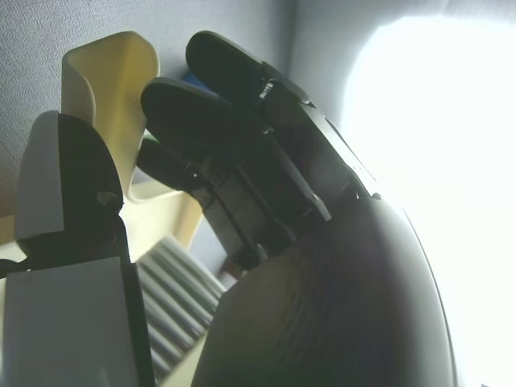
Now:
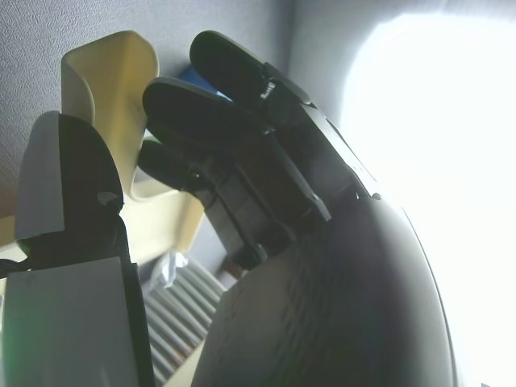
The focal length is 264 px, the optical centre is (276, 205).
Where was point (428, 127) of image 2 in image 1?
[429, 128]
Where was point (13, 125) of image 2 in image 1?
[17, 129]
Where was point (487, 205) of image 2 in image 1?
[487, 205]
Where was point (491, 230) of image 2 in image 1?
[491, 230]
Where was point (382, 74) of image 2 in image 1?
[383, 75]
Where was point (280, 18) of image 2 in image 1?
[282, 19]
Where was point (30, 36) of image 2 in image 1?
[34, 41]
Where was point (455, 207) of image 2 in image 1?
[455, 207]
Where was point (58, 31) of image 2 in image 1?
[62, 35]
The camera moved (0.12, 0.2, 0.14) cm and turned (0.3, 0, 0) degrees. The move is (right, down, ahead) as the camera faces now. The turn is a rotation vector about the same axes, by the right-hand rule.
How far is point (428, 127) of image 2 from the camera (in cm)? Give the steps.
Same point in image 1: (429, 128)
Lens distortion: small
With the camera's turn undone = (429, 128) rotated by (-0.3, 0, 0) degrees = (429, 129)
Parallax in y = 129 − 127 = 2 px, too small to triangulate
Estimated depth ≈ 26.3 cm
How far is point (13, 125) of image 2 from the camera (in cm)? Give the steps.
Same point in image 1: (17, 129)
Lens distortion: too large to triangulate
Estimated depth ≈ 12.2 cm
